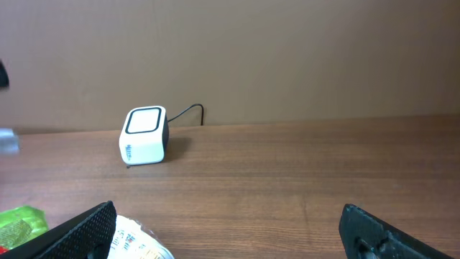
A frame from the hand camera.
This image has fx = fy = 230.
Compared with the jaws, the white barcode scanner is off to the left.
In the gripper's forward direction, the gap from the tips to the white barcode scanner measures 13.8 inches.
